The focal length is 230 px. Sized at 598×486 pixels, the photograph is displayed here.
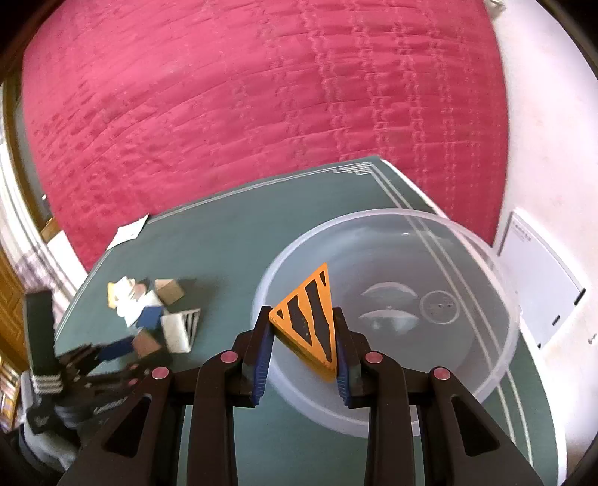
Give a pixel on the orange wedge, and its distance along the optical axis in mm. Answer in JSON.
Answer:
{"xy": [308, 318], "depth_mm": 100}

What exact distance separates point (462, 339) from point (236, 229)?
0.346m

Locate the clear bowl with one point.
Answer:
[497, 359]

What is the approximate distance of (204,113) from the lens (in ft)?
1.421

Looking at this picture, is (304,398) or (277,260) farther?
(277,260)

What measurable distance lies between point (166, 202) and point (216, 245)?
1.107 feet

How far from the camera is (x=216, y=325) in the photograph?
22.6cm

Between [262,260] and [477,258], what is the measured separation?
253 millimetres

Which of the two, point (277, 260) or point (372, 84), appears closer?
point (277, 260)

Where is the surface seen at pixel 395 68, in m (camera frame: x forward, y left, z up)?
(0.372, -0.221, 0.427)

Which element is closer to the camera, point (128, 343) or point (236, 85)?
point (128, 343)

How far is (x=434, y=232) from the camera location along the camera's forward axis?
0.229 meters

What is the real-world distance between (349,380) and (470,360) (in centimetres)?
14.0

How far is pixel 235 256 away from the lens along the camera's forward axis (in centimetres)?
31.3

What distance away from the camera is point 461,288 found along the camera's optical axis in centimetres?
18.2

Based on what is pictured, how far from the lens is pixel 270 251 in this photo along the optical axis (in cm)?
30.4

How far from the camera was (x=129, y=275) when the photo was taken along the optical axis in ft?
1.171

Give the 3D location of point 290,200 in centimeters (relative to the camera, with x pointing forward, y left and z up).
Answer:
(40.5, 1.6, 9.5)

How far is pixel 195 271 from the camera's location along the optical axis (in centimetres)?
30.9
